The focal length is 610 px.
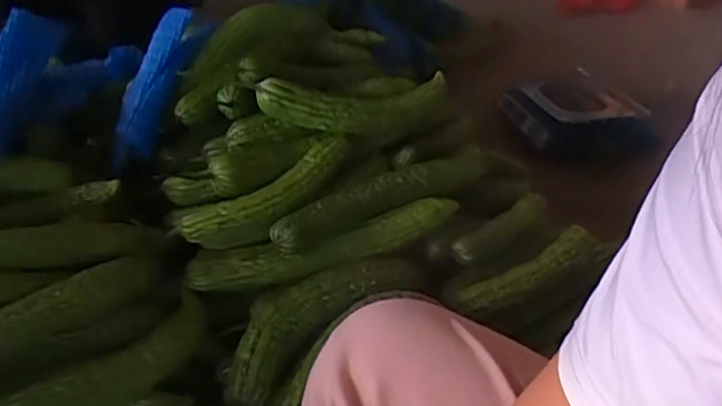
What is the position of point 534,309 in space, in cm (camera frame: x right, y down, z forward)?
(18.9, 11.7, 66.3)

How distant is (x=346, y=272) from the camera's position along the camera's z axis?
65.2cm

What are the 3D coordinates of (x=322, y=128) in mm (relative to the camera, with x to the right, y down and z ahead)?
(-44, -85, 693)

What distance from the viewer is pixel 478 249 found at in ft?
2.319

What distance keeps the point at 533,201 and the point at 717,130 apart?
545mm

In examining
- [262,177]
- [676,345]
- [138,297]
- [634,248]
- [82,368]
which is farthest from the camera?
[262,177]

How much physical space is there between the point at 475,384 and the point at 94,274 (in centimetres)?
36.9

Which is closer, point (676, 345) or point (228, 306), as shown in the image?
point (676, 345)

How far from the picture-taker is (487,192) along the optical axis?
2.590 ft

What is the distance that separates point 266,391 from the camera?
59.2 cm

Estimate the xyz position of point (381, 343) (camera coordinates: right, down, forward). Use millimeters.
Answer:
(14, 98, 424)

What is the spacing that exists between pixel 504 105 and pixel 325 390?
1.154 metres

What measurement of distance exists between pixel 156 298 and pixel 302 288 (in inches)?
5.94

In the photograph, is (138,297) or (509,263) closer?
(138,297)

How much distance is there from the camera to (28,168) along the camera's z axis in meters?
0.659

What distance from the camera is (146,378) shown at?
0.564m

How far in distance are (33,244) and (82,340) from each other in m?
0.106

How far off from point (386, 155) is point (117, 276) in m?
0.360

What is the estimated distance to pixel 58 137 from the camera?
72.8cm

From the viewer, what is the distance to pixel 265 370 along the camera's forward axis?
1.951 ft

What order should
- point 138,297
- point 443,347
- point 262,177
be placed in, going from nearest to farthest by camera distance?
point 443,347 → point 138,297 → point 262,177

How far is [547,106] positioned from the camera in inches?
55.78

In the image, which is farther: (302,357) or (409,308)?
(302,357)
